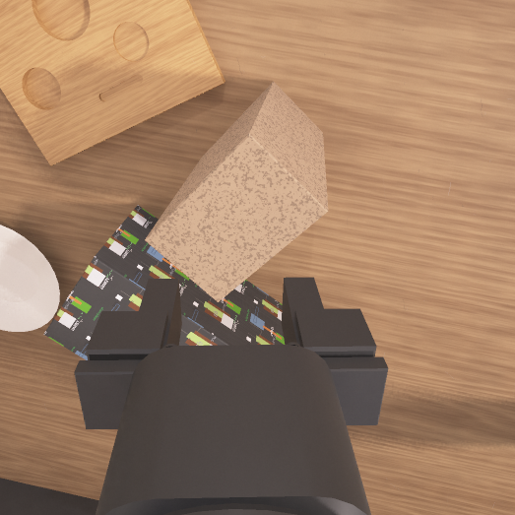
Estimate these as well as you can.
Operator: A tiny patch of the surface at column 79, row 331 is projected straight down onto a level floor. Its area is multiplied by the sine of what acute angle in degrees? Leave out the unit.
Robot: 90
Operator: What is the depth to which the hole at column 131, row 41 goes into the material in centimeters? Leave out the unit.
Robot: 0.3
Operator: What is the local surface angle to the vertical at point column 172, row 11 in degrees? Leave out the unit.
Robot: 90
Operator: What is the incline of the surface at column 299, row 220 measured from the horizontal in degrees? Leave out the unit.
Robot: 0
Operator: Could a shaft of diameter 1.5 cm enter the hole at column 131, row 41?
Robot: yes
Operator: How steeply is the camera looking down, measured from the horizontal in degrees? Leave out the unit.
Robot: 60
